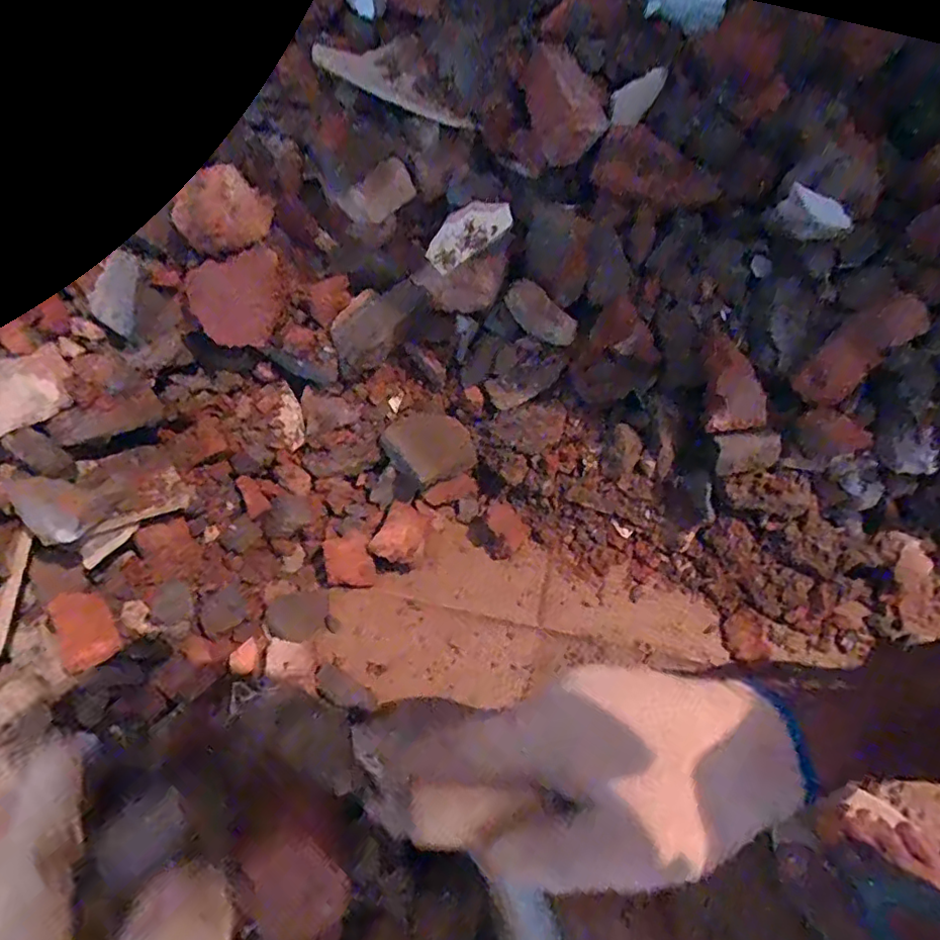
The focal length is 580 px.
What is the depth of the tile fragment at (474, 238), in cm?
48.3
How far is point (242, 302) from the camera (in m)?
0.46
